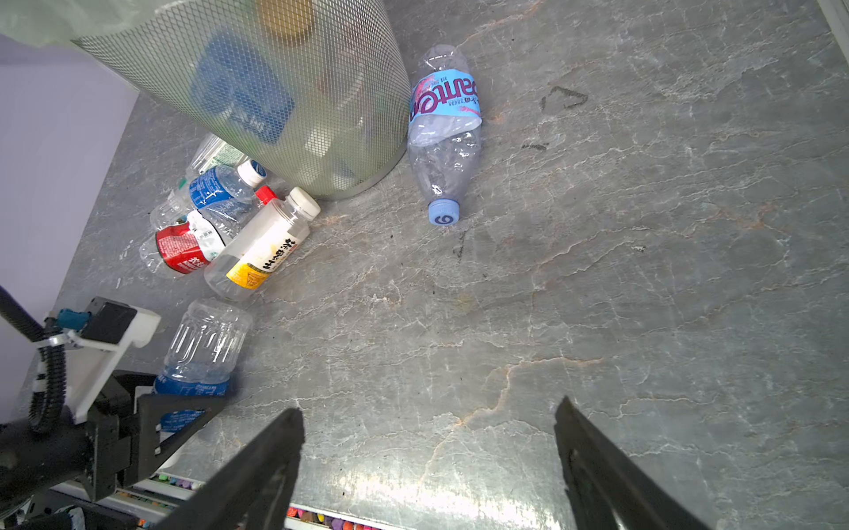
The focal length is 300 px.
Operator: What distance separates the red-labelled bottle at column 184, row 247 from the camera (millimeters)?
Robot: about 373 millimeters
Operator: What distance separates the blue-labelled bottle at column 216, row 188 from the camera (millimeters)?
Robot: about 398 millimeters
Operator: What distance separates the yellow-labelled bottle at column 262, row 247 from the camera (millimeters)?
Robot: about 355 millimeters
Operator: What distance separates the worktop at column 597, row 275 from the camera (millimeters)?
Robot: about 278 millimeters
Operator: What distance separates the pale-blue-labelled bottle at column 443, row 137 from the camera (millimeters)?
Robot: about 324 millimeters
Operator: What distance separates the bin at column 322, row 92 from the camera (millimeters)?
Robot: about 260 millimeters
